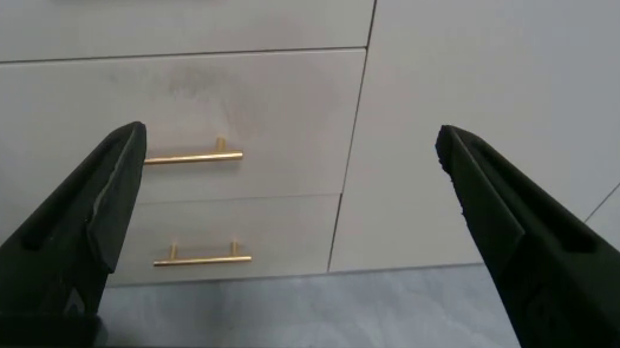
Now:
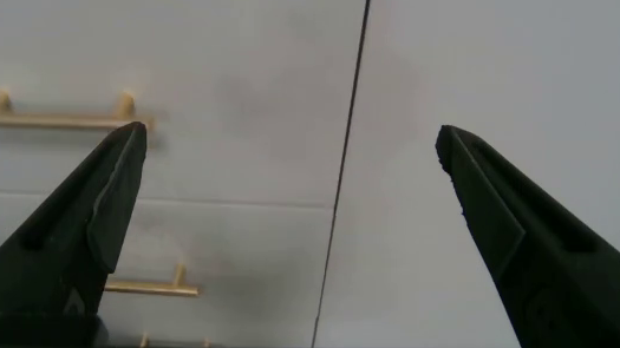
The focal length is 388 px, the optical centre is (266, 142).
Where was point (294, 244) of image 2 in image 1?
[326, 103]
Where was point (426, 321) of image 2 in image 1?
[433, 200]
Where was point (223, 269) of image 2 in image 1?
[259, 143]
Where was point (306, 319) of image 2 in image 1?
[329, 205]
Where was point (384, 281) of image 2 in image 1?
[400, 148]
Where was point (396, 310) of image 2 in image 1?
[408, 188]
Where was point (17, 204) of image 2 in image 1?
[72, 71]
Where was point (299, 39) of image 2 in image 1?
out of view
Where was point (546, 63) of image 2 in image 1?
out of view
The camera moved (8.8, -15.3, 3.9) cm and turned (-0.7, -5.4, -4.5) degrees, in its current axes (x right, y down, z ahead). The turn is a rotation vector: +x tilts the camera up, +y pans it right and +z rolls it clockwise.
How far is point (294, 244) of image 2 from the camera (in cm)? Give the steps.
In image 1: (326, 103)
Lens distortion: small
Without the rotation = (326, 103) rotated by (0.7, 5.4, 4.5) degrees = (367, 104)
Shift in y = 104 - 244 = -140 px
Pixels from centre = 104 - 142 = -38 px
Depth = (focal length * move down - pixels from centre * move ahead) / shift = (388 * (-15.3) - (-38) * 3.9) / (-140) = (-5936.4 - (-148.2)) / (-140) = -5788.2 / (-140) = 41.3 cm
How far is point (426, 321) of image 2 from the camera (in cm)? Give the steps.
In image 1: (433, 200)
Lens distortion: small
Without the rotation = (433, 200) rotated by (0.7, 5.4, 4.5) degrees = (473, 213)
Shift in y = 213 - 321 = -108 px
Pixels from centre = 213 - 142 = 71 px
Depth = (focal length * move down - pixels from centre * move ahead) / shift = (388 * (-15.3) - 71 * 3.9) / (-108) = (-5936.4 - 276.9) / (-108) = -6213.3 / (-108) = 57.5 cm
